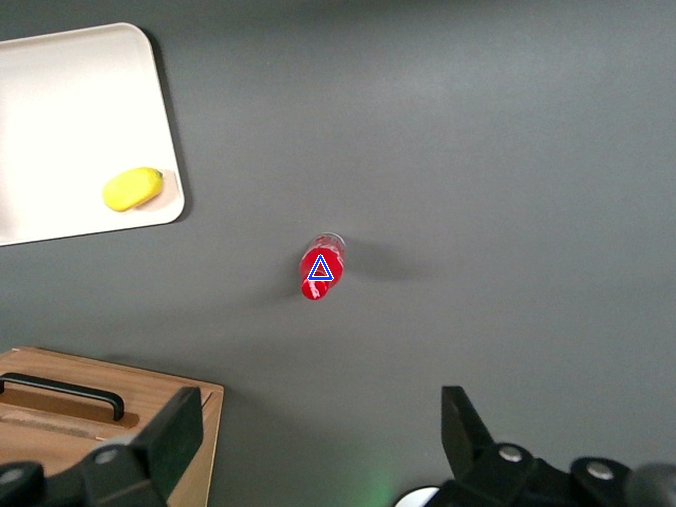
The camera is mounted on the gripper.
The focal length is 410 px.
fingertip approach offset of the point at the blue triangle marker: 292mm.
